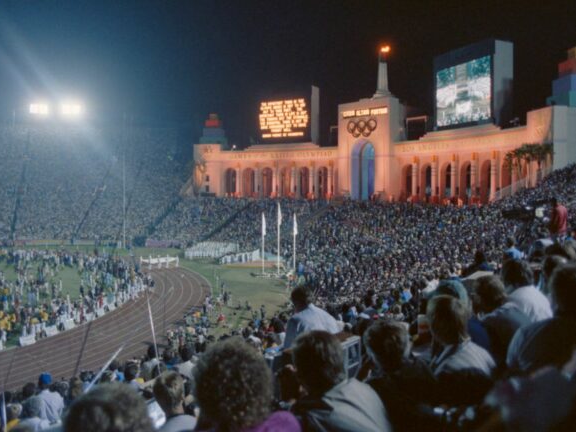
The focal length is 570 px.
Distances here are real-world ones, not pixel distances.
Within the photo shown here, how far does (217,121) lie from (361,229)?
3793 cm

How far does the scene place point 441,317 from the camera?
13.0 ft

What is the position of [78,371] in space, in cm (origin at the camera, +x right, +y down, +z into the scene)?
(-720, 534, 1956)

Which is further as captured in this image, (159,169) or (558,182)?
(159,169)

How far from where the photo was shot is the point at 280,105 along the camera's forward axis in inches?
2510

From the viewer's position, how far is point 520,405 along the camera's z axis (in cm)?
153

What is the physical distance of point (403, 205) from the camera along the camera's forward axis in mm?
44052

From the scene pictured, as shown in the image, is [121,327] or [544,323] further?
[121,327]

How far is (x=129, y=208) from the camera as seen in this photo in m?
64.7

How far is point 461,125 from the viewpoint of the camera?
4776 cm

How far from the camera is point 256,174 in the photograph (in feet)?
221

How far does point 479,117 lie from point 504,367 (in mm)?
44364

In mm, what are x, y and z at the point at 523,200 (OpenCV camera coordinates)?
(12274, -809, 30042)

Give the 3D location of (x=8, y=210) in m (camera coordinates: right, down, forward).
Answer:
(-29.50, -0.58, 59.95)

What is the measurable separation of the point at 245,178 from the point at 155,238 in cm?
1730

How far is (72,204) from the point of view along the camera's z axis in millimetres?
64124

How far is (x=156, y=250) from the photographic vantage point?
2063 inches

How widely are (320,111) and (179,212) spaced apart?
21.7 metres

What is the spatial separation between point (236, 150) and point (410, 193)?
959 inches

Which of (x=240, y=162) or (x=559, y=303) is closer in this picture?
(x=559, y=303)

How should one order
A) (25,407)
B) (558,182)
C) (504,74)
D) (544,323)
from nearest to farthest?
(544,323) < (25,407) < (558,182) < (504,74)

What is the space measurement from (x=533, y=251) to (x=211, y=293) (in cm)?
2427

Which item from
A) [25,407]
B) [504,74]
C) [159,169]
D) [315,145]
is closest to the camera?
[25,407]
